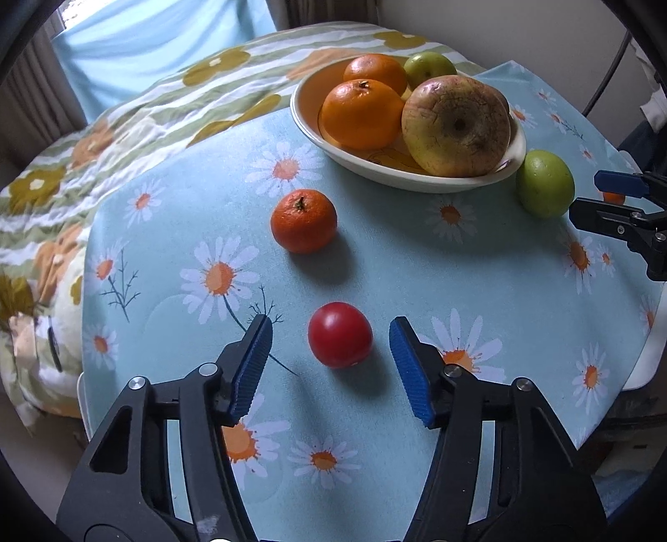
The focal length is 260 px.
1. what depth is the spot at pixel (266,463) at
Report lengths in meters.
About 0.106 m.
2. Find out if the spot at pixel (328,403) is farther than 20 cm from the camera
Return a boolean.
False
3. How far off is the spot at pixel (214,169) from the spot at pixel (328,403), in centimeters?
About 19.9 cm.
